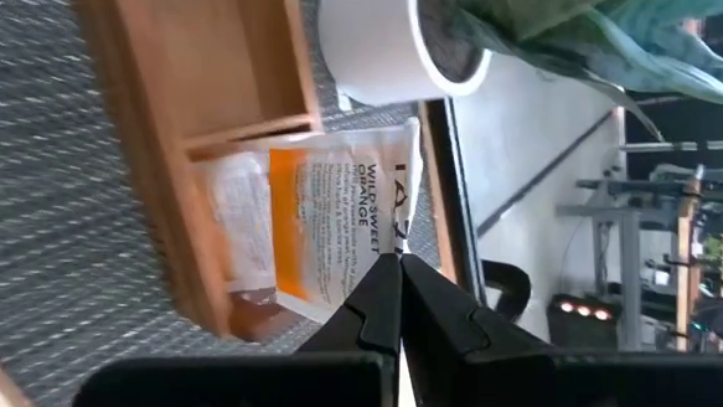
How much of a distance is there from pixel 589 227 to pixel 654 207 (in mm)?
597

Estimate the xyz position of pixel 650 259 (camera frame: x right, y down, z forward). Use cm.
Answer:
(239.2, 46.8, 330.3)

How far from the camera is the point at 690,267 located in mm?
2932

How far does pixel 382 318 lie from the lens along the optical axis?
70mm

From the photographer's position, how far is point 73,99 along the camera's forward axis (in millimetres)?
167

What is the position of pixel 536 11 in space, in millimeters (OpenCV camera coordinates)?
(78, -85, 178)

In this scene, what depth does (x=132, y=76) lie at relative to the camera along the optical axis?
14.7cm

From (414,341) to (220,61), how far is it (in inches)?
6.96

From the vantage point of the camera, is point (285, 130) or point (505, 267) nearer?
point (285, 130)

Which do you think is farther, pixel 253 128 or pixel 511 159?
pixel 511 159

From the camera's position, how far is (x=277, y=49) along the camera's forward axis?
0.195 meters

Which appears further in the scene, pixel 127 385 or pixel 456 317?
pixel 456 317

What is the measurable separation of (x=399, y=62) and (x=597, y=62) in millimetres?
101

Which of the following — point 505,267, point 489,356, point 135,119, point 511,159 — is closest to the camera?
point 489,356

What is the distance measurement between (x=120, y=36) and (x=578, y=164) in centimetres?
388.9

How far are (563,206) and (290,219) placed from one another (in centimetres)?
353.0

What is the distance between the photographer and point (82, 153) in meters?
0.171

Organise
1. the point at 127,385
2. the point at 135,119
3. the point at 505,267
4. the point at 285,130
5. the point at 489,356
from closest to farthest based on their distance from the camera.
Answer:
the point at 127,385, the point at 489,356, the point at 135,119, the point at 285,130, the point at 505,267

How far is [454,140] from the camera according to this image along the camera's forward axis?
1.167 feet

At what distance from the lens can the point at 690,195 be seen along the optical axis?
300.1 centimetres

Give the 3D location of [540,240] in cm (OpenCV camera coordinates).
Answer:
(130.8, 26.8, 294.6)

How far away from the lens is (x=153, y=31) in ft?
0.468

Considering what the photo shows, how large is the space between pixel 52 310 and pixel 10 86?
90 mm
